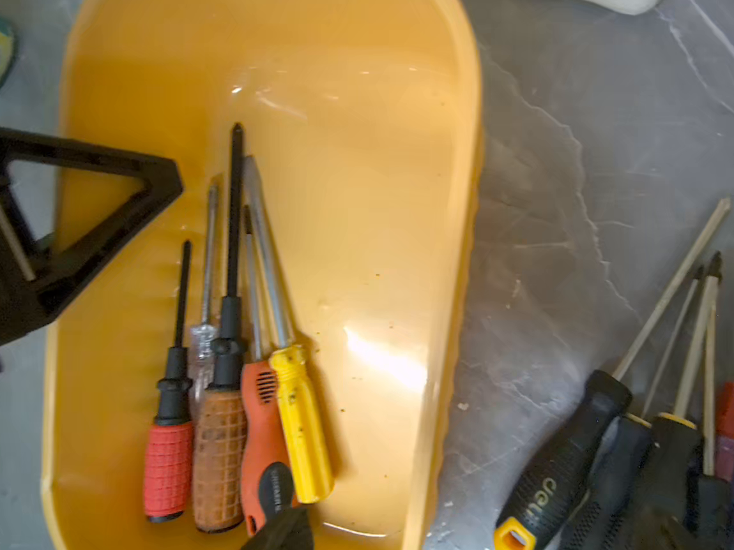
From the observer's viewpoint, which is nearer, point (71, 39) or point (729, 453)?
point (729, 453)

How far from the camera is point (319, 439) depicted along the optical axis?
0.211 metres

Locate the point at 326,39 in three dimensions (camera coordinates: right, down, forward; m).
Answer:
(-0.015, -0.098, 0.203)

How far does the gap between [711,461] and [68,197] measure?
0.274 m

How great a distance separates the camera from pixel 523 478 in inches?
6.86

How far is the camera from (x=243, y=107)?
0.237 metres

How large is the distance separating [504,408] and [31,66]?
408 millimetres

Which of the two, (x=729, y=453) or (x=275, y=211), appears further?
(x=275, y=211)

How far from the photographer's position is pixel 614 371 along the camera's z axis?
0.185m

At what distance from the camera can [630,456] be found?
6.32 inches

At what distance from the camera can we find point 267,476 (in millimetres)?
211

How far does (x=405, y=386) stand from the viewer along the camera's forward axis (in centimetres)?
20.7

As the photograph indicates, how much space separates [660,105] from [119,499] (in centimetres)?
31.5

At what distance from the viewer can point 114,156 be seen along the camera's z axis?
0.661 feet

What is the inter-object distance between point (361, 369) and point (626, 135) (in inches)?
6.89

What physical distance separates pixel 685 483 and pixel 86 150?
260mm

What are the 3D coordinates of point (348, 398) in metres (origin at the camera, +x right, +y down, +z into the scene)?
(-0.007, 0.057, 0.219)

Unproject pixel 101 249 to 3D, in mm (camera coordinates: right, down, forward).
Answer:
(-102, -9, 198)

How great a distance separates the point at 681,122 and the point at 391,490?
0.225 metres

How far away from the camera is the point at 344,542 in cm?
21.5
